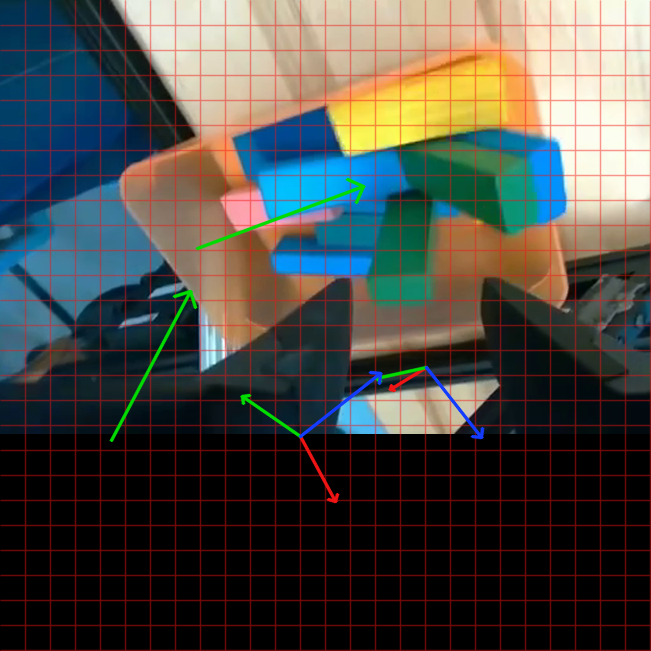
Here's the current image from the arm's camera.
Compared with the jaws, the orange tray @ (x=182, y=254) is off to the left.
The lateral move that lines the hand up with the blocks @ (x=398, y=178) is three millimetres to the left.
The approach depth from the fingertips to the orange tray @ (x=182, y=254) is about one hundred millimetres.
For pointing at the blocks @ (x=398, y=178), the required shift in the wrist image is up.
